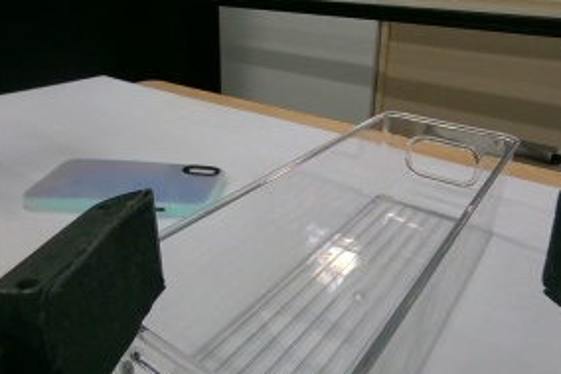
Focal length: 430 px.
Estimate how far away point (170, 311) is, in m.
0.187
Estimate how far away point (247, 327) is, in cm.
22.1
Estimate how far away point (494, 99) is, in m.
1.367
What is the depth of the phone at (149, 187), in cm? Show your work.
Actual size ≈ 15.1 cm
Edge pixels: (37, 183), (220, 191)
Apparent size = √((220 − 37)² + (191 − 183)²) = 183 px
Distance from the camera = focal length × actual size ÷ apparent size = 430 × 15.1 ÷ 183 = 35.5 cm
